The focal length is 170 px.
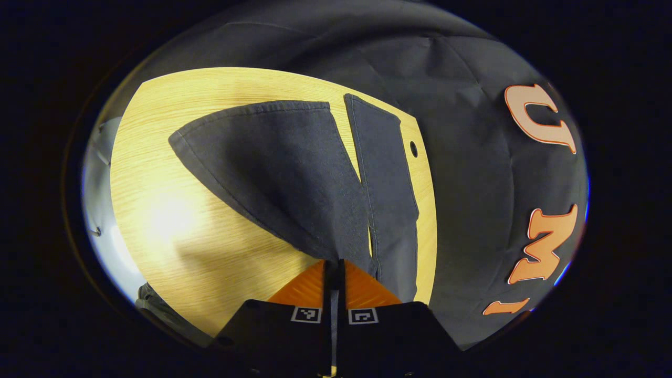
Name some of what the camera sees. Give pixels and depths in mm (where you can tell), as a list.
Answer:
- light wooden table [174, 220]
- cuff [252, 111]: 133 mm

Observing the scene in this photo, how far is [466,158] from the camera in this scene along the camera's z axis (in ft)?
1.533

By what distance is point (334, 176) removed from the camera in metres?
0.205

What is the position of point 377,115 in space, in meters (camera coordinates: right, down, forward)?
(0.095, -0.203, 0.345)

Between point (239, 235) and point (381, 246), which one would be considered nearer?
point (239, 235)

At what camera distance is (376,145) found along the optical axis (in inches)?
12.62

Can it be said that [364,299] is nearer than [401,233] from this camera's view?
Yes

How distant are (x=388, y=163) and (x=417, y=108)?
0.474 metres

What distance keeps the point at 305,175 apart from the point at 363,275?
12.1cm

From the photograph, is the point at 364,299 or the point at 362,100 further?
the point at 362,100

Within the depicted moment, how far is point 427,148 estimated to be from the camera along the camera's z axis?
1.986ft

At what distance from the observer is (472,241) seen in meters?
0.482

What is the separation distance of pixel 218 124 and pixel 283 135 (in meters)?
0.069

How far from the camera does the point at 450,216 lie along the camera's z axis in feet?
1.829

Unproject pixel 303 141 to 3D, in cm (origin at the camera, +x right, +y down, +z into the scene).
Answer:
(-3.6, -6.3, 17.4)

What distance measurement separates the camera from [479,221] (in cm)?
45.1

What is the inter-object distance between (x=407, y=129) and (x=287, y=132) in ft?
1.520

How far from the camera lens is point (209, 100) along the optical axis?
12.3 centimetres
